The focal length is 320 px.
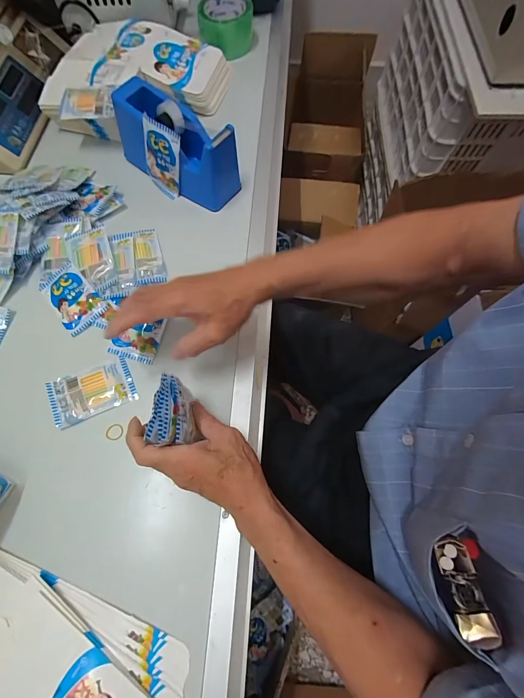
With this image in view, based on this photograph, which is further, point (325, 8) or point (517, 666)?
point (325, 8)

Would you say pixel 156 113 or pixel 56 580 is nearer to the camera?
pixel 56 580

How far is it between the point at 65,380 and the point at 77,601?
246mm

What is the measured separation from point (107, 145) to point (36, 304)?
12.42 inches

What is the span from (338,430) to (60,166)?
24.45 inches

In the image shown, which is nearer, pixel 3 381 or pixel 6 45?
pixel 3 381

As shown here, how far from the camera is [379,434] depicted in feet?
1.176

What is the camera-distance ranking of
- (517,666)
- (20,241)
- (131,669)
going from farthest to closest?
(20,241) → (131,669) → (517,666)

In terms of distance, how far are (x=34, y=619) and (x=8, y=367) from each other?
0.366 m

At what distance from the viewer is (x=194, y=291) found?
306mm

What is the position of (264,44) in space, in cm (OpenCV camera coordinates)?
(-0.7, -62.5, 71.6)

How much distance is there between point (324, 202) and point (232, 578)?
108.1 centimetres

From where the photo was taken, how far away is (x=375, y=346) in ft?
1.832

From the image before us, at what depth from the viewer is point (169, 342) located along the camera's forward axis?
1.333 feet

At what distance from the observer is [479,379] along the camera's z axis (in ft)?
0.959

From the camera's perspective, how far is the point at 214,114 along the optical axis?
60.6cm

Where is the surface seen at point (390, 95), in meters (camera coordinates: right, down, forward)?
(0.410, -0.841, 1.202)

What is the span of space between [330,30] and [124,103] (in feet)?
4.012

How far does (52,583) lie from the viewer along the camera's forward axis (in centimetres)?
28.8

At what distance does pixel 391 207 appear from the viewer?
932 millimetres

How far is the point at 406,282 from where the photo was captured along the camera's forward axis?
356 mm

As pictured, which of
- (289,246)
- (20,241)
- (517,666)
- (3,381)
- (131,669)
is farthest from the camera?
(289,246)

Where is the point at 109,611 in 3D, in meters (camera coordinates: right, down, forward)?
(-0.159, 0.270, 0.287)
